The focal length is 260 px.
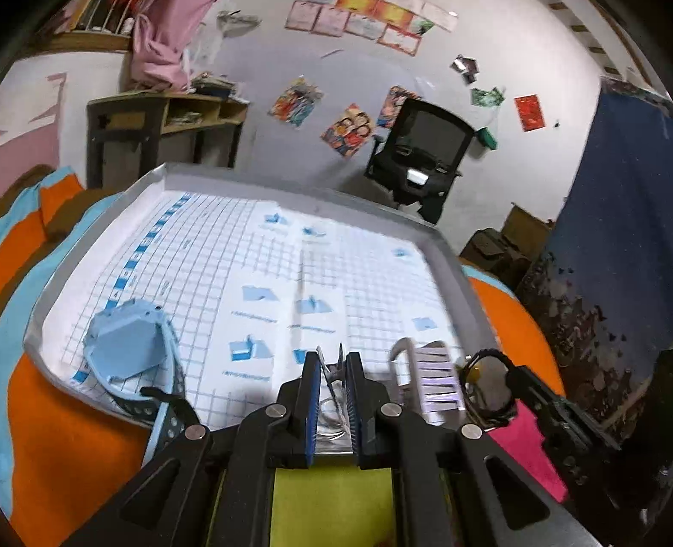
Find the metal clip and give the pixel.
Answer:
(330, 372)

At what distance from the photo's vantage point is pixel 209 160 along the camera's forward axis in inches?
67.90

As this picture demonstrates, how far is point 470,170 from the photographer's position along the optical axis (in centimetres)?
185.8

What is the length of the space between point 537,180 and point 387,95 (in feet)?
5.326

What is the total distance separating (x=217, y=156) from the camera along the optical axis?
1709mm

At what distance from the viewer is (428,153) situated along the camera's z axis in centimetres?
131.3

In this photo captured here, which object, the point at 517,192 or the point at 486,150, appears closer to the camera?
the point at 486,150

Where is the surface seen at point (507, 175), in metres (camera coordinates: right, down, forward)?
(1.510, -0.902, 1.858)

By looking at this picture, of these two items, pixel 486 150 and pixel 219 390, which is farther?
pixel 486 150

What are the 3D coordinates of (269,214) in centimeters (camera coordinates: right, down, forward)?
(-6.8, -6.0, 25.9)

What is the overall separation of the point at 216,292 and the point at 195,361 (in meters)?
0.055

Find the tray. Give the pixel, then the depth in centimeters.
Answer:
(447, 248), 29.1 centimeters

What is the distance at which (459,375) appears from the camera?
17.2 cm

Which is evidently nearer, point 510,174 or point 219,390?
point 219,390

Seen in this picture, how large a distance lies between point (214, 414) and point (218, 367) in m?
0.029

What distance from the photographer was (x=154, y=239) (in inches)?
7.30

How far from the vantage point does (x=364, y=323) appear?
7.91 inches

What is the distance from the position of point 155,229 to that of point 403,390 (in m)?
0.239

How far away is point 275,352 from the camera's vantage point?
0.159m
